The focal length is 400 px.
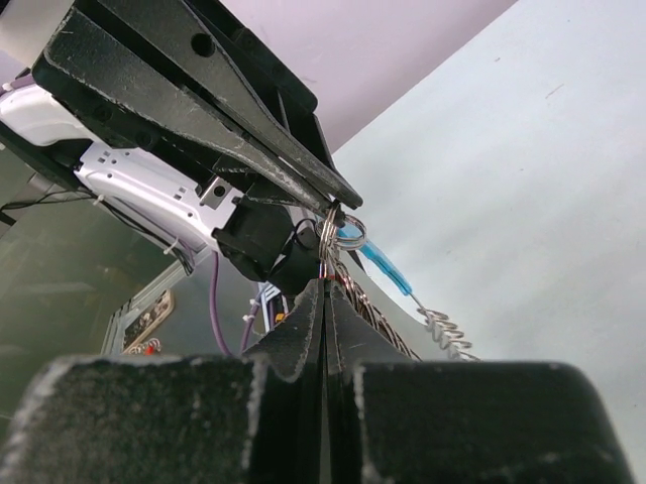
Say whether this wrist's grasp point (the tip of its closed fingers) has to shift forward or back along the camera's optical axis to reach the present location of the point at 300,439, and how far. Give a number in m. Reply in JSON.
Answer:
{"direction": "back", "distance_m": 0.090}

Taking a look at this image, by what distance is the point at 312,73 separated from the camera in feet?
2.24

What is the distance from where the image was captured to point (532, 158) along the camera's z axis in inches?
17.16

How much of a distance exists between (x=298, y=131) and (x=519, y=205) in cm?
30.7

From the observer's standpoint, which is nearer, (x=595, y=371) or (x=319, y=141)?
(x=319, y=141)

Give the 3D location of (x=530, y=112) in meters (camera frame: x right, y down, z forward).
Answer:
(0.247, -0.161, 0.477)

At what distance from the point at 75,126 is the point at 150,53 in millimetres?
281

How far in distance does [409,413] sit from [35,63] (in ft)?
0.61

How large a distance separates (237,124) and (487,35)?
2.082 ft

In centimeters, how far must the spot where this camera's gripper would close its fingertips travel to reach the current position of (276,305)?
42.7

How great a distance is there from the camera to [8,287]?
1067 millimetres

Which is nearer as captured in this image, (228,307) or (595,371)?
(595,371)

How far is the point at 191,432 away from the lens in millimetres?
31

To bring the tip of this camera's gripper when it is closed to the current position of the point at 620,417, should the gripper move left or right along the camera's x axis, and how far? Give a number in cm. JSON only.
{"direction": "right", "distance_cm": 20.0}

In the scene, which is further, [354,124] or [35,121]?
[354,124]

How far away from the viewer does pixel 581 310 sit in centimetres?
31.7

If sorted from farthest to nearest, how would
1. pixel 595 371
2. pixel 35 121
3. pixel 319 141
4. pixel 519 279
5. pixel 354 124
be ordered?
pixel 354 124 > pixel 35 121 > pixel 519 279 > pixel 595 371 > pixel 319 141

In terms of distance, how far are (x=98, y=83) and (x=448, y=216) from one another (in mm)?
391

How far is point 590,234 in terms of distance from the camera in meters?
0.35

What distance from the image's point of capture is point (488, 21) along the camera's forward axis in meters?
0.69

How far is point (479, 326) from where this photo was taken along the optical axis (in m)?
0.36

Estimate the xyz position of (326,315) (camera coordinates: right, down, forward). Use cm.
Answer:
(0.0, 1.9, 10.7)

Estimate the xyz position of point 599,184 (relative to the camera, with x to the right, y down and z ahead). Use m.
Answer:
(0.257, -0.057, 0.369)

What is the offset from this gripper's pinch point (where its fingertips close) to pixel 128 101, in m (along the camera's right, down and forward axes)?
(-0.075, -0.072, 0.000)

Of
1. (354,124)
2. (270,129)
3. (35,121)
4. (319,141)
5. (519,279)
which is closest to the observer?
(270,129)

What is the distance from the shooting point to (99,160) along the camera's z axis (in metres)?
0.47

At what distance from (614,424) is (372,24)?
63.8 cm
